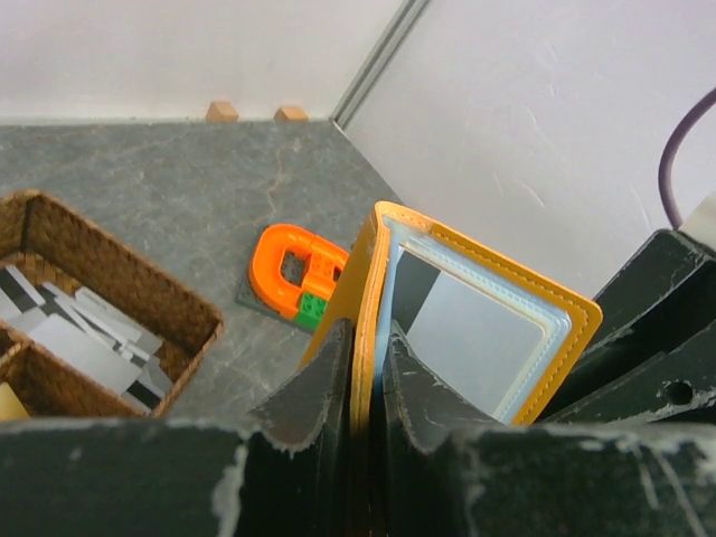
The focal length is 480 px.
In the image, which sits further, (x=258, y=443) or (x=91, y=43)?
(x=91, y=43)

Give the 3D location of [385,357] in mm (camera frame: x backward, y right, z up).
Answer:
(-109, 6, -20)

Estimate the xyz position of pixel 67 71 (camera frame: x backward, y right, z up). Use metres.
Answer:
(-0.531, -0.315, 0.215)

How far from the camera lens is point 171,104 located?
65.8 cm

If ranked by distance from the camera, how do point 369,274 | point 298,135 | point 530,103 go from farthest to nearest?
point 298,135 > point 530,103 > point 369,274

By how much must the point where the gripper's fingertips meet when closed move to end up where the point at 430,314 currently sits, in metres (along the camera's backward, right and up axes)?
(-0.001, 0.020, 0.005)

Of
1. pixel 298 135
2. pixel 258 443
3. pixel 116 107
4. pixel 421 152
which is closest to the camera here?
pixel 258 443

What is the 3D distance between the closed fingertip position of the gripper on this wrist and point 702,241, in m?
0.132

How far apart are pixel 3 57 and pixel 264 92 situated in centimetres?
34.8

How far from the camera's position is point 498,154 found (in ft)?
2.510

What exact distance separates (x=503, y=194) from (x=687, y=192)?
25.3 centimetres

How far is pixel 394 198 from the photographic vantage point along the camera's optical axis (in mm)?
842

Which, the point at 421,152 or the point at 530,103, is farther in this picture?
the point at 421,152

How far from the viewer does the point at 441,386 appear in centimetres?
9.1

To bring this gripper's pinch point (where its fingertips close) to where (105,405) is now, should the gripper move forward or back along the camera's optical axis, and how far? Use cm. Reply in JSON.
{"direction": "forward", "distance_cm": 18.0}

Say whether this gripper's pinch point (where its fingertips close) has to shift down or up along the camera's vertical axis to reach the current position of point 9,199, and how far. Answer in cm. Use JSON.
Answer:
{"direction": "up", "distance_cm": 7.1}

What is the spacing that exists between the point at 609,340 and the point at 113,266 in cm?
38.6

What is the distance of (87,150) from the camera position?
541 millimetres

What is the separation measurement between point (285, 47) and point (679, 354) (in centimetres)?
69.0

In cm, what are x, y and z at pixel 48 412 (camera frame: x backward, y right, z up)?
(-35.6, -22.5, -10.5)

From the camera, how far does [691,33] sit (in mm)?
580

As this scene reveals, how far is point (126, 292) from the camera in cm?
42.9

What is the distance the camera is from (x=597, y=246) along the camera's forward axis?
706 mm

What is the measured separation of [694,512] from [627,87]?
0.743 metres

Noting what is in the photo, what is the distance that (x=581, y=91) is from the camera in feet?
2.203

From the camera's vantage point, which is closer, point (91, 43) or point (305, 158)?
point (91, 43)

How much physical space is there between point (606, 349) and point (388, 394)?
118 millimetres
